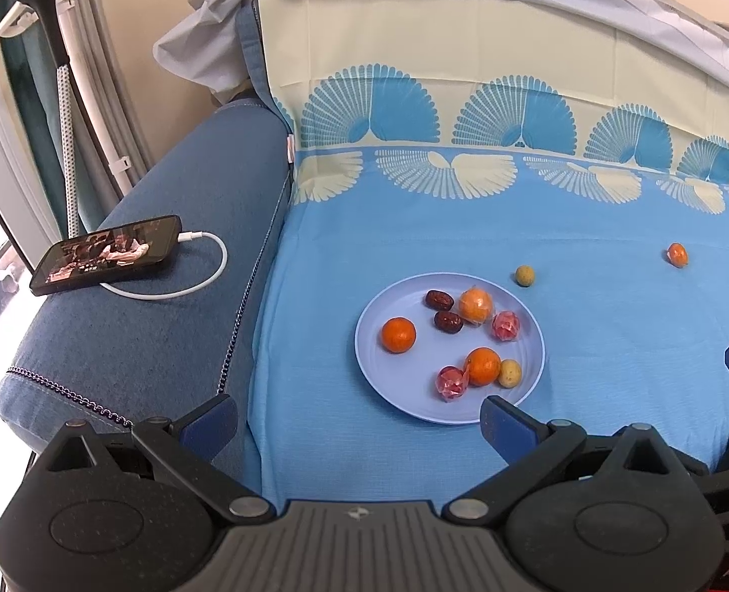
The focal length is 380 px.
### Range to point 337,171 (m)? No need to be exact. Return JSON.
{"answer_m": 0.67}

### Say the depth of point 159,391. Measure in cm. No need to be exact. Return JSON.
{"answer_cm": 24}

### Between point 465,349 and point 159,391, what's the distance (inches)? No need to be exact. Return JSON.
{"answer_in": 12}

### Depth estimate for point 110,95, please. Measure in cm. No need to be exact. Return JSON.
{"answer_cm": 67}

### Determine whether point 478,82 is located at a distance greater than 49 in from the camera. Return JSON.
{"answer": false}

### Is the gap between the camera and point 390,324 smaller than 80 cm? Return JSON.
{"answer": true}

